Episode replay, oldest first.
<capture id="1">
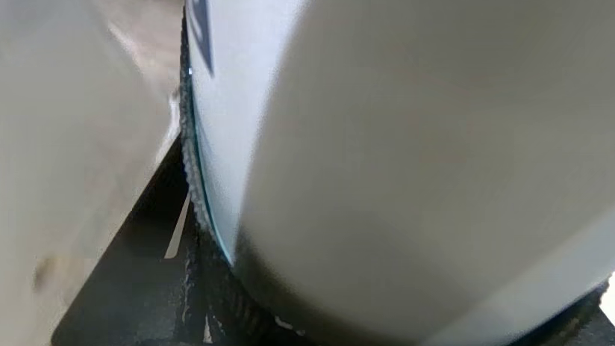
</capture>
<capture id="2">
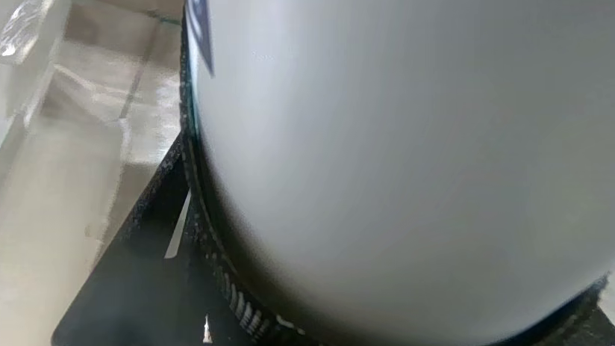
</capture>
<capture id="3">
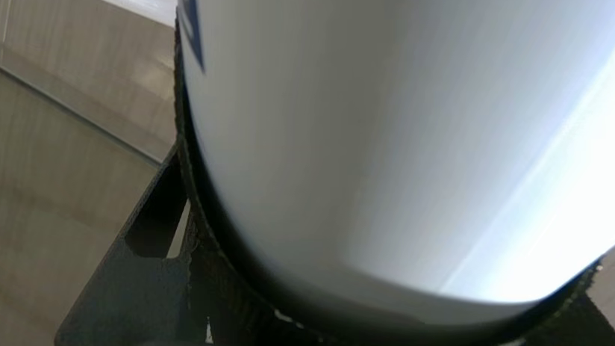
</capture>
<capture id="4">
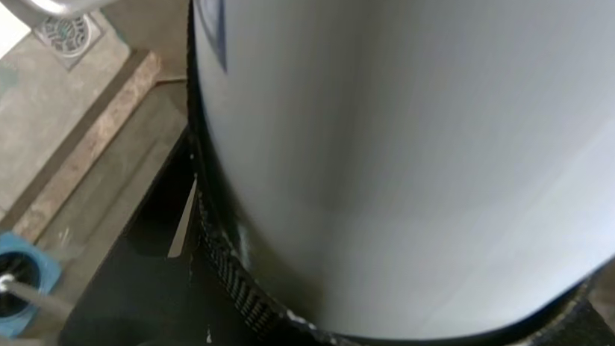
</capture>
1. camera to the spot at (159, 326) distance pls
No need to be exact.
about 72 millimetres
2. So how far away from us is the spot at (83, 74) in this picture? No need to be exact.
about 812 millimetres
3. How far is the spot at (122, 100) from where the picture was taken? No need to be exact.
about 813 millimetres
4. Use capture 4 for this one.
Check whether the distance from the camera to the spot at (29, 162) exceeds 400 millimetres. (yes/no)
yes
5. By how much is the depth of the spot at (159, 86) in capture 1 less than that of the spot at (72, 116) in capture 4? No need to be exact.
466 millimetres
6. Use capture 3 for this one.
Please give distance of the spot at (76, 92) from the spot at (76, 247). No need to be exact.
about 291 millimetres
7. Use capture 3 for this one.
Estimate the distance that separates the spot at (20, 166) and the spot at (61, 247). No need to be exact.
about 161 millimetres
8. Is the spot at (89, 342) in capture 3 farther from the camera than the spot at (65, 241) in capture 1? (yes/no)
no
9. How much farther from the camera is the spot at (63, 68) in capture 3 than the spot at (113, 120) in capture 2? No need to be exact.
99 millimetres
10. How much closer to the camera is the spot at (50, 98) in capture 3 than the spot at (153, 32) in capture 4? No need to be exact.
155 millimetres
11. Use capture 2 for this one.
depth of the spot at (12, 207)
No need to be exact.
about 469 millimetres
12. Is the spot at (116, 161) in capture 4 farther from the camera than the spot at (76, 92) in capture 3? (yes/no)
yes
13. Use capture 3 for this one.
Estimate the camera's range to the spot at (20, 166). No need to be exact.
about 742 millimetres
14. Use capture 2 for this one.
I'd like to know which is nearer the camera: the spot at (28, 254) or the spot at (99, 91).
the spot at (28, 254)
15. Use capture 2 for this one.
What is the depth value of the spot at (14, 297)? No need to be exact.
about 439 millimetres
